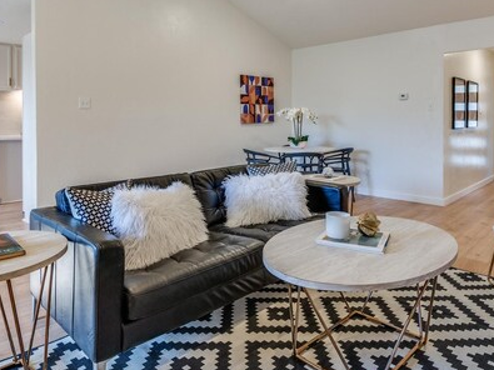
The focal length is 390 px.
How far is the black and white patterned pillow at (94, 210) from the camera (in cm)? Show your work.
Edges: (64, 190), (115, 190)
Physical span: about 26.8 cm
Span in pixels = 115 - 64 = 51 px
Distance from the camera = focal length * physical span / span in pixels = 390 * 26.8 / 51 = 204.9 cm
